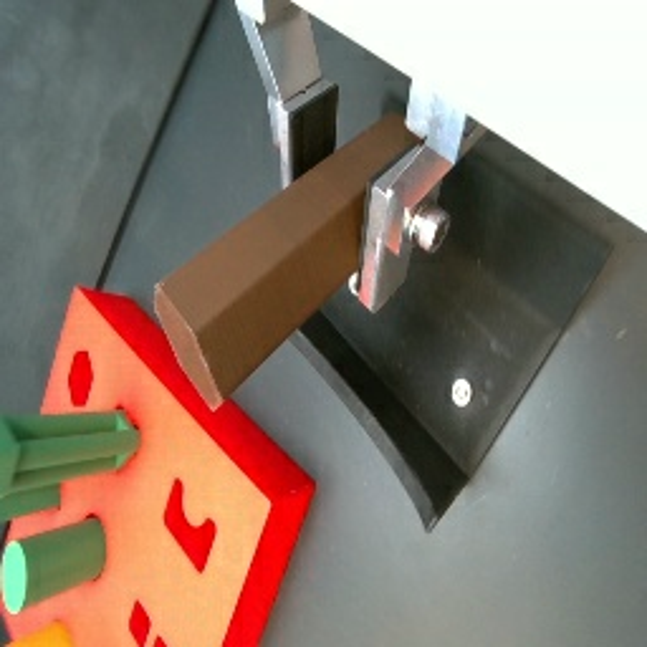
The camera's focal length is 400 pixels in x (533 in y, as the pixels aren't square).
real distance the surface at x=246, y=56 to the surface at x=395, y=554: 0.29 meters
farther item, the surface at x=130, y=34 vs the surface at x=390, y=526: The surface at x=130, y=34
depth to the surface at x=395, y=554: 0.23 meters
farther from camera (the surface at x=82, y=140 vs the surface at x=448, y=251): The surface at x=82, y=140
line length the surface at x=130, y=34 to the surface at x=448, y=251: 0.29 meters
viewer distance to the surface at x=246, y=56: 0.31 meters
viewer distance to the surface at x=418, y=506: 0.15 meters
